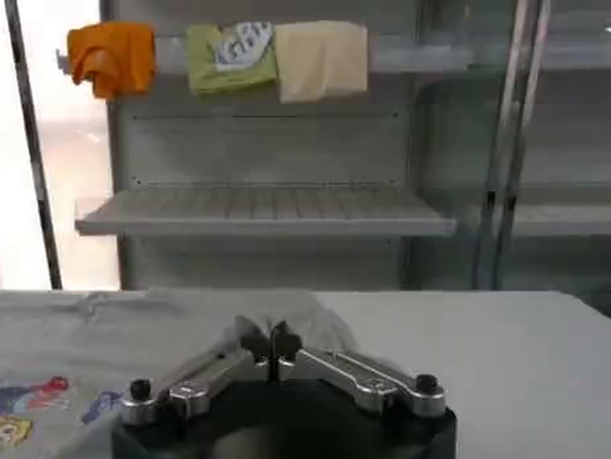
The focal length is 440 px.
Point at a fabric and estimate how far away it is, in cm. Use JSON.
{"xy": [231, 65], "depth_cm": 91.3}
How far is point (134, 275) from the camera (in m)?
1.442
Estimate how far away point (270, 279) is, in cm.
142.7
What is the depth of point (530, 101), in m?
0.820
